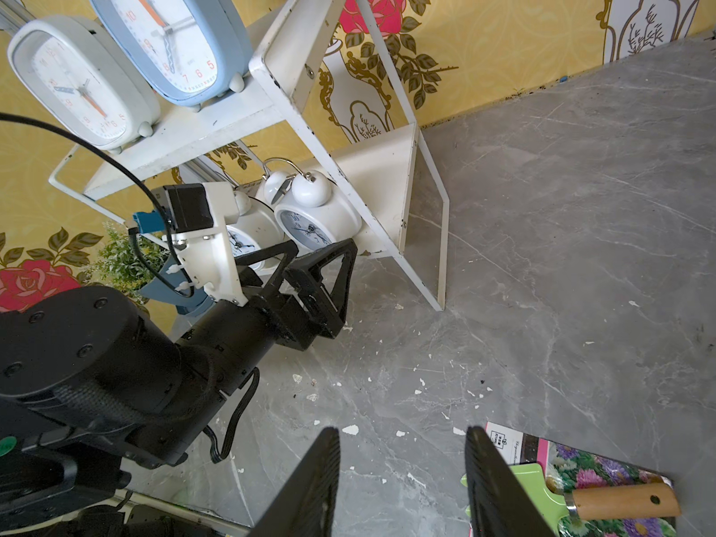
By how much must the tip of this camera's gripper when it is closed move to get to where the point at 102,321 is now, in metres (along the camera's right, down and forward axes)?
(-0.127, -0.029, 0.058)

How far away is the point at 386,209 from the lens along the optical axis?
0.367m

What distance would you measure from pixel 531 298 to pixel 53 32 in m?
0.537

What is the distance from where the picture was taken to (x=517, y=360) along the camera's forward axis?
0.360 metres

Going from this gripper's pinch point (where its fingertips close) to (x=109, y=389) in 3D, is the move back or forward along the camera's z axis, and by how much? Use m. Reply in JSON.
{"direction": "forward", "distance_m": 0.051}

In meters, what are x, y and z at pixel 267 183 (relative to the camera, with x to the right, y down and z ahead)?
(-0.092, -0.083, 0.331)

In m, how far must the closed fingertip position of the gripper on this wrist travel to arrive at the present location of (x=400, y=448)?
0.338

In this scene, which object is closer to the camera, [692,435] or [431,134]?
[692,435]

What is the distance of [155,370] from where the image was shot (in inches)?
6.40

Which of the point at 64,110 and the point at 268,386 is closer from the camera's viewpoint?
the point at 64,110

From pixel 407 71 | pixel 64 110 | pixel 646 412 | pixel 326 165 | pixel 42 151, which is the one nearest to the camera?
pixel 326 165

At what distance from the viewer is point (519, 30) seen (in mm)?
508

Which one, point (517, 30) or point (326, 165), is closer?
point (326, 165)

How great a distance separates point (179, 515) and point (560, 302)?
2.097ft

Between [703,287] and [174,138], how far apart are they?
56.2cm

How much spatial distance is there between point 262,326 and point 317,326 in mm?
42

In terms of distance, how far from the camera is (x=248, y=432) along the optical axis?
51.9cm

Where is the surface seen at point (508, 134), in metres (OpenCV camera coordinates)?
(0.285, -0.237, 0.539)

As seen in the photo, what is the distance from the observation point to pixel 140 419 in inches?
6.23

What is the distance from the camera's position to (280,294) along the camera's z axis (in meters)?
0.242

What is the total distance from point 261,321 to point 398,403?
259 mm

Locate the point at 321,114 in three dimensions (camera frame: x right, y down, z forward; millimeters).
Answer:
(-90, -372, 801)

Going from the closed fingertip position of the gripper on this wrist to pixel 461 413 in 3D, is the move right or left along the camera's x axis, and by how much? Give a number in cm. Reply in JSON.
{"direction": "right", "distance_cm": 11.8}

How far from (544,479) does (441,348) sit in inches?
6.94

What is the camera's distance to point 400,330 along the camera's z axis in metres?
0.463

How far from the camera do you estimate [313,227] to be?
32.1 cm

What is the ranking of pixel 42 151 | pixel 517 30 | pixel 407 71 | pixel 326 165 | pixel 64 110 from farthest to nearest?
1. pixel 42 151
2. pixel 407 71
3. pixel 517 30
4. pixel 64 110
5. pixel 326 165
